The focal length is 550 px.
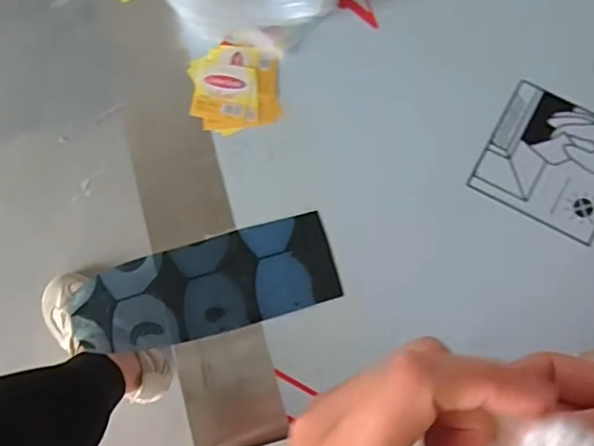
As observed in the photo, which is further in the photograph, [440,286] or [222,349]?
[440,286]

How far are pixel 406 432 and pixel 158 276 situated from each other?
233 mm

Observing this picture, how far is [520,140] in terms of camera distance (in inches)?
15.42

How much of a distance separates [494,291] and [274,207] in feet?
0.521

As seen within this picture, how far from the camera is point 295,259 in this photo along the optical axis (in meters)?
0.363

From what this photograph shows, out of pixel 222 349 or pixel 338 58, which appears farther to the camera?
pixel 338 58

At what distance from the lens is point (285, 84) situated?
39.2cm

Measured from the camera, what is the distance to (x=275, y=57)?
39.6 centimetres

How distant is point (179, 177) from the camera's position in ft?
1.203

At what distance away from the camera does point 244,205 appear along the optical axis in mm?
368

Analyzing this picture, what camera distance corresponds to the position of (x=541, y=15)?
0.418m

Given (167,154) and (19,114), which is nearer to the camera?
(167,154)

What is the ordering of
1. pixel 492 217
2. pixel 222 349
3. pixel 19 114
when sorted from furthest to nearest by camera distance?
pixel 19 114, pixel 492 217, pixel 222 349

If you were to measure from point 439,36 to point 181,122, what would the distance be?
198 mm

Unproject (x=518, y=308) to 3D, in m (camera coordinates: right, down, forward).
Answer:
(0.148, 0.057, 0.380)

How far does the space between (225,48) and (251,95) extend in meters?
0.041

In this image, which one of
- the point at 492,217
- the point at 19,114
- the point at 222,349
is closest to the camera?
the point at 222,349

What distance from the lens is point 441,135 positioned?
39.3 centimetres

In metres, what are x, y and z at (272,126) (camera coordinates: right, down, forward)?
(-0.017, -0.067, 0.383)

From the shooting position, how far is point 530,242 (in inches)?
14.97

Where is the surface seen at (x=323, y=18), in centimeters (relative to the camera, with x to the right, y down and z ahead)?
(1.9, -14.9, 40.3)

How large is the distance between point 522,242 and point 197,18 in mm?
271

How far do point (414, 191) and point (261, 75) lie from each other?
135 millimetres
